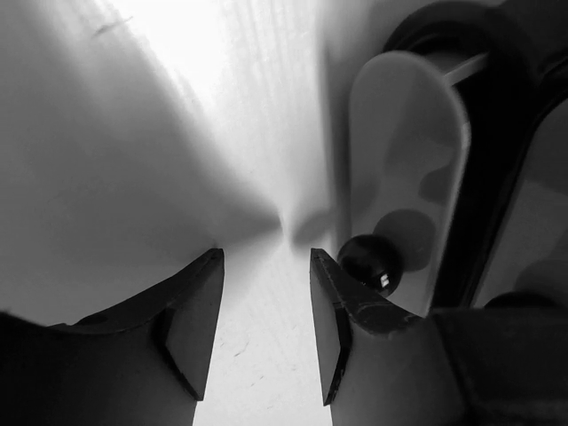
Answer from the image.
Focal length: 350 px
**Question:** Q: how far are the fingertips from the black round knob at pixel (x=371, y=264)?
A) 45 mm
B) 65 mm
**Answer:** A

